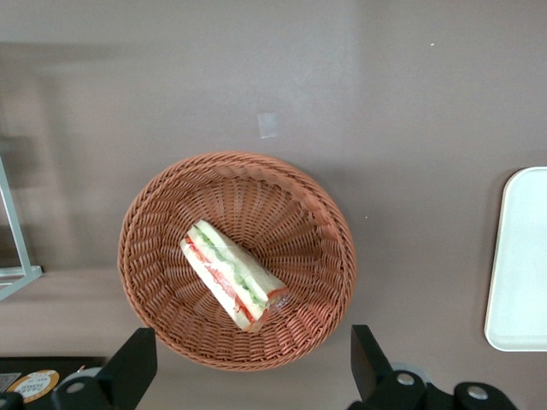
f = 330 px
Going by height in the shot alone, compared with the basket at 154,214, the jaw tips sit lower.
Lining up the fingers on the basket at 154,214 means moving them 141 millimetres left and 3 millimetres up.
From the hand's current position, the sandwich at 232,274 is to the left.
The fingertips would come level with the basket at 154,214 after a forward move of 260 millimetres.
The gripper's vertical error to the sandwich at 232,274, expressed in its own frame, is 53 millimetres down.
